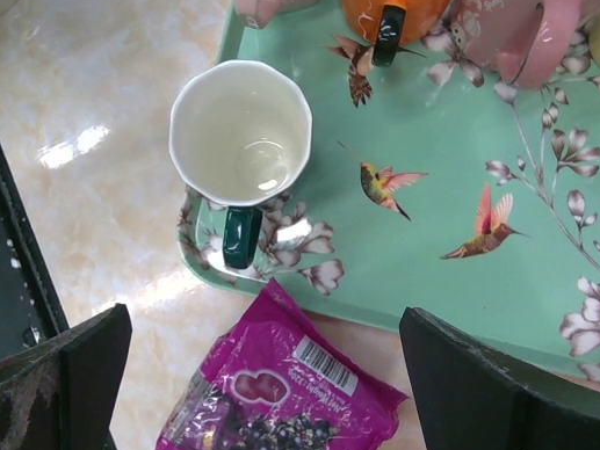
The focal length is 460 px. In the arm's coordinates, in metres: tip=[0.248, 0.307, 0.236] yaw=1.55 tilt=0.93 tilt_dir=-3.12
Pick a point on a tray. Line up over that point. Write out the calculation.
Tray: at (554, 296)
Where the gripper would land: (282, 297)
Gap right in the image: about 0.210 m
Gap up in the image: about 0.002 m
Image right, in the arm's axes = (cos(yaw), sin(yaw)) = (cos(1.55), sin(1.55)) = (0.021, 1.000)
Image up, in the arm's axes = (-sin(yaw), cos(yaw)) = (-1.000, 0.021)
Move = gap right * image right + gap up * image up = 0.210 * (0.021, 1.000) + 0.002 * (-1.000, 0.021) = (0.002, 0.210) m
New position = tip + move = (0.248, 0.307) + (0.002, 0.210) = (0.250, 0.517) m
Distance to move = sqrt(0.002^2 + 0.210^2) = 0.210 m
Lined up before moving (within 0.02 m)? 0.210 >= 0.02, so no
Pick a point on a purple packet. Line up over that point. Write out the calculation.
Purple packet: at (273, 433)
Where the gripper would land: (282, 297)
Gap right in the image: about -0.005 m
Gap up in the image: about -0.090 m
Image right, in the arm's axes = (cos(yaw), sin(yaw)) = (cos(1.55), sin(1.55)) = (0.021, 1.000)
Image up, in the arm's axes = (-sin(yaw), cos(yaw)) = (-1.000, 0.021)
Move = gap right * image right + gap up * image up = -0.005 * (0.021, 1.000) + (-0.090) * (-1.000, 0.021) = (0.090, -0.007) m
New position = tip + move = (0.248, 0.307) + (0.090, -0.007) = (0.338, 0.300) m
Distance to move = sqrt(0.090^2 + (-0.007)^2) = 0.090 m
Lined up before moving (within 0.02 m)? 0.090 >= 0.02, so no
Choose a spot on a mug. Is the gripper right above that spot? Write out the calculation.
Mug: at (239, 130)
Where the gripper would land: (282, 297)
Gap right in the image: about -0.034 m
Gap up in the image: about 0.125 m
Image right, in the arm's axes = (cos(yaw), sin(yaw)) = (cos(1.55), sin(1.55)) = (0.021, 1.000)
Image up, in the arm's axes = (-sin(yaw), cos(yaw)) = (-1.000, 0.021)
Move = gap right * image right + gap up * image up = -0.034 * (0.021, 1.000) + 0.125 * (-1.000, 0.021) = (-0.126, -0.031) m
New position = tip + move = (0.248, 0.307) + (-0.126, -0.031) = (0.122, 0.276) m
Distance to move = sqrt((-0.126)^2 + (-0.031)^2) = 0.130 m
Lined up (within 0.02 m)? 0.130 >= 0.02, so no
